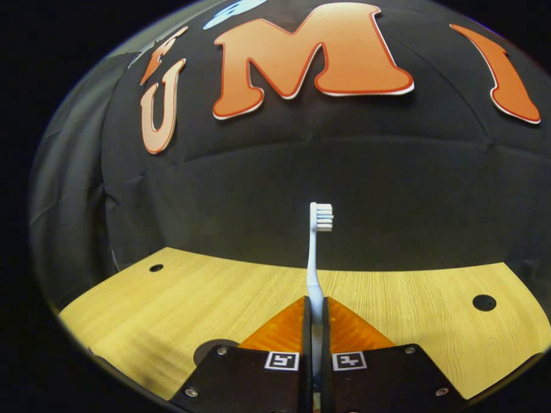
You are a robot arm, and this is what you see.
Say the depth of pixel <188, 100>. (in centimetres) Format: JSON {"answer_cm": 39.9}
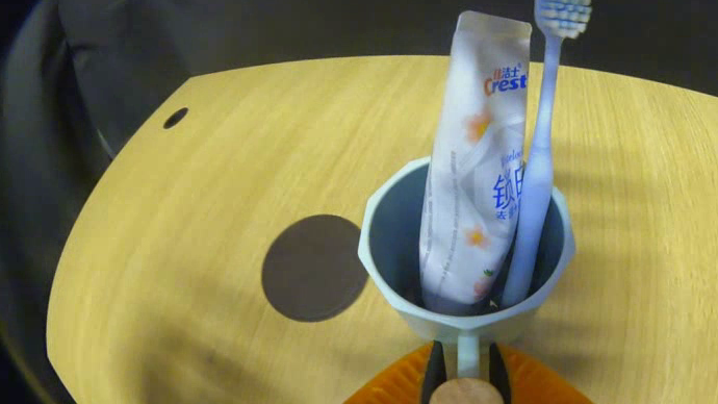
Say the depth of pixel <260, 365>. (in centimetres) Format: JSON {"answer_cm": 20.8}
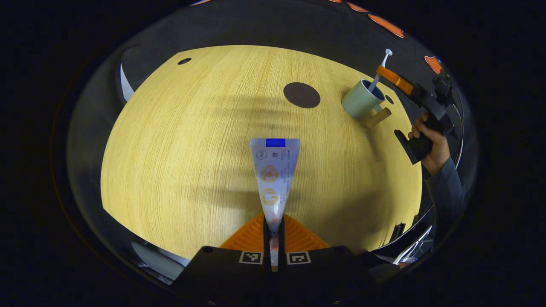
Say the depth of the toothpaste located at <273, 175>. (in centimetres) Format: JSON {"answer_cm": 9.9}
